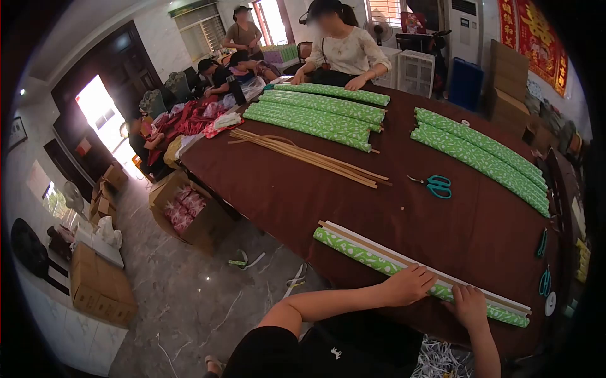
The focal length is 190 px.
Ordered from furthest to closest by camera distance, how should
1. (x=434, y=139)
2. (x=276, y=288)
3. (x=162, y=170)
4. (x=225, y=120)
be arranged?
(x=162, y=170) → (x=276, y=288) → (x=225, y=120) → (x=434, y=139)

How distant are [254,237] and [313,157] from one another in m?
1.002

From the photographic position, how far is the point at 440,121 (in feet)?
1.907

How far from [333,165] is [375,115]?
0.279 metres

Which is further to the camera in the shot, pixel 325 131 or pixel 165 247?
pixel 165 247

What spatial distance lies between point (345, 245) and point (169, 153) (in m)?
1.844

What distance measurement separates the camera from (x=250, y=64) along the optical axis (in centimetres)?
160.5

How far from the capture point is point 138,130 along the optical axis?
5.062 feet

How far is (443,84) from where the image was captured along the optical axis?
6.492 feet

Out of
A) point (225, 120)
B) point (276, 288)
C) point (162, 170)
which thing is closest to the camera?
point (225, 120)

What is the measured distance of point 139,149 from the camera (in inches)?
63.31

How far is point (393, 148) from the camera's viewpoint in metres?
0.603

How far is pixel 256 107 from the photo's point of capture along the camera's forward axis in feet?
3.181

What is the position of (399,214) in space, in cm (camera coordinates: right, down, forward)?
(25.7, 6.5, 46.6)

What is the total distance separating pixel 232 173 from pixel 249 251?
842mm

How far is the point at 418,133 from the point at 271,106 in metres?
0.717

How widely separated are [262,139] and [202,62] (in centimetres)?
226.0

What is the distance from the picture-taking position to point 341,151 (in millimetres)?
645

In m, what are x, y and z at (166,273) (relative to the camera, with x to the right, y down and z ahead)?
(-1.273, 0.781, 1.357)

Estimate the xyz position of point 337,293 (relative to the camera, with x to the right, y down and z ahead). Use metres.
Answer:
(0.070, 0.207, 0.343)

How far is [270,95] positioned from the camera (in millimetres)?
966
